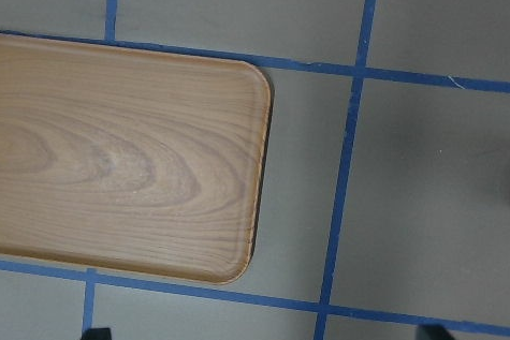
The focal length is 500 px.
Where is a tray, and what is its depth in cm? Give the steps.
Pixel: (103, 156)
Opposite edges: (91, 264), (118, 49)
Size in pixels = sqrt((118 - 91)^2 + (264 - 49)^2) = 217 px
Physical size ≈ 22.3 cm
Depth = focal length * physical size / size in pixels = 500 * 22.3 / 217 = 51.4 cm
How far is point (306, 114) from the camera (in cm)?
48.6
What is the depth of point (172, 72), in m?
0.487
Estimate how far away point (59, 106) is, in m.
0.499
